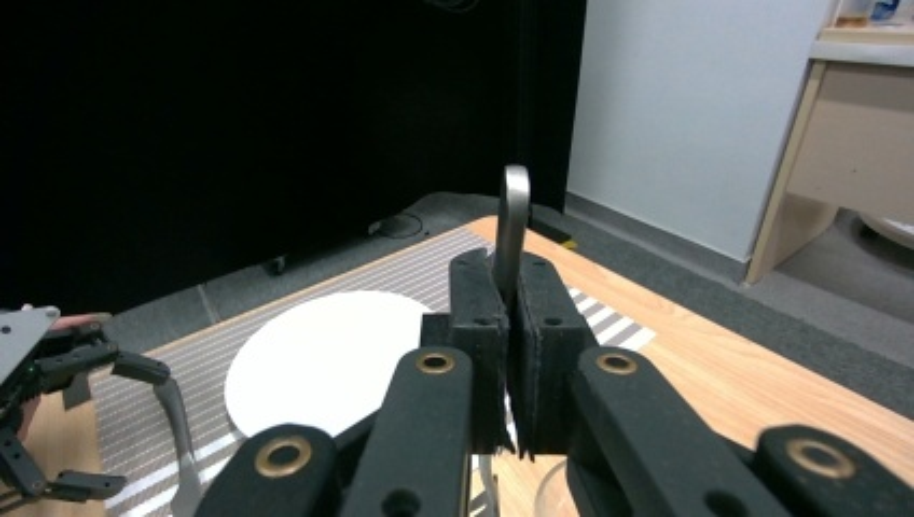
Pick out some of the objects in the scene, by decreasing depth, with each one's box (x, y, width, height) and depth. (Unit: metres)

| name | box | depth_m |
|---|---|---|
| beige desk | [746, 22, 168, 262] | 1.163 |
| white round plate | [224, 291, 207, 146] | 0.440 |
| beige desk | [17, 233, 897, 284] | 0.393 |
| striped placemat | [91, 228, 562, 287] | 0.388 |
| grey fork | [153, 377, 50, 140] | 0.336 |

